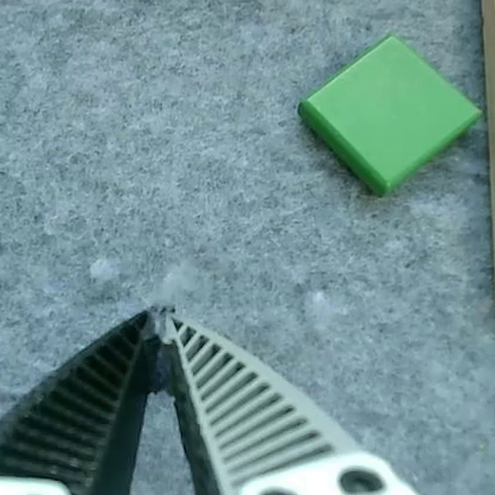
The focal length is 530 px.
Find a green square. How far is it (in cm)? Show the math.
Position in the image: (389, 113)
Endpoints: (338, 153), (436, 72)
Apparent span = sqrt((436 - 338)**2 + (153 - 72)**2) = 127 px
Real span ~ 3.5 cm
Depth = focal length * real span / apparent span = 530 * 3.5 / 127 = 14.6 cm
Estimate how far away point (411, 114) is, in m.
0.146
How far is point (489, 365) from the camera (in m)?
0.138
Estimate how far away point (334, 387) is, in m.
0.140
